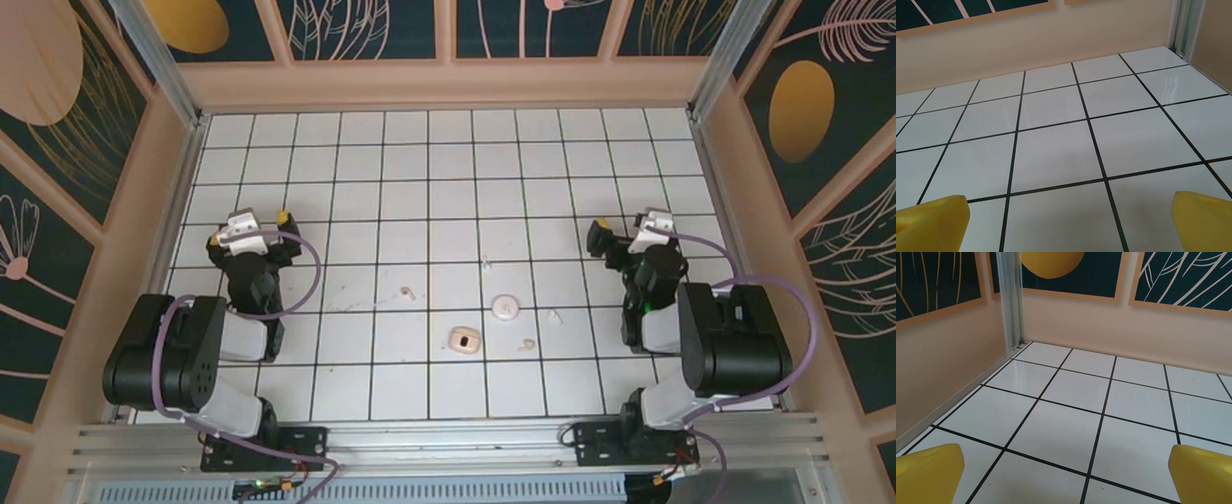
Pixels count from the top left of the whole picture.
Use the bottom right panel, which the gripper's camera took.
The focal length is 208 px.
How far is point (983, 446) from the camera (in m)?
0.24
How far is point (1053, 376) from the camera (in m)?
0.38
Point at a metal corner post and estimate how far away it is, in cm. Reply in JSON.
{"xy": [1012, 299], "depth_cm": 48.9}
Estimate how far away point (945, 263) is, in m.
0.32
